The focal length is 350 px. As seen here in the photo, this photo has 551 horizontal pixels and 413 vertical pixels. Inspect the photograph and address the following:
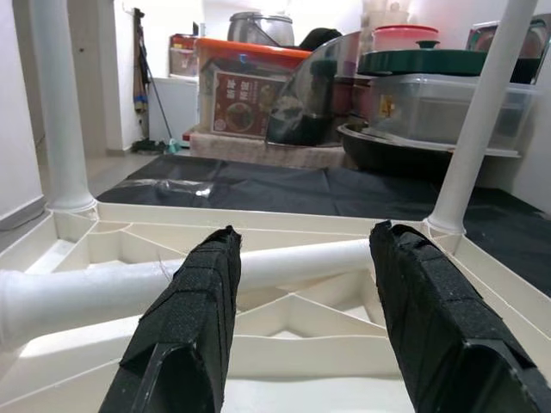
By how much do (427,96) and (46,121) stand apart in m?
0.678

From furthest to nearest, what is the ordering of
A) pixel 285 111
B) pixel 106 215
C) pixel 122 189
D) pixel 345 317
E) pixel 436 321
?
1. pixel 285 111
2. pixel 122 189
3. pixel 106 215
4. pixel 345 317
5. pixel 436 321

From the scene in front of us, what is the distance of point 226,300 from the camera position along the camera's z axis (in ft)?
0.265

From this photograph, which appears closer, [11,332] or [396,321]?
[396,321]

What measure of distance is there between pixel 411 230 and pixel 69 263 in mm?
314

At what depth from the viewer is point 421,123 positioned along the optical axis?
74.9cm

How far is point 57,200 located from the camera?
0.391 meters

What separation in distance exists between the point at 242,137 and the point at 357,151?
41.0cm

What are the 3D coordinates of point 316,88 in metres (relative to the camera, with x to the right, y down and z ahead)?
(0.124, -0.364, 1.093)

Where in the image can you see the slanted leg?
(284, 263)

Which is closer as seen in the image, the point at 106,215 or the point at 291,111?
the point at 106,215

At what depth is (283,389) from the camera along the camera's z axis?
0.235 m

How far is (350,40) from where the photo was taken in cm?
107.0

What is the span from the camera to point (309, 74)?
1064mm

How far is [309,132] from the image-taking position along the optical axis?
3.671ft

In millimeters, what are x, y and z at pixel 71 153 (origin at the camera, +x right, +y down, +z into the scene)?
(-226, -55, 378)

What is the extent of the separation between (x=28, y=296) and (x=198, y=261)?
166 millimetres

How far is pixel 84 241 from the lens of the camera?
1.112ft
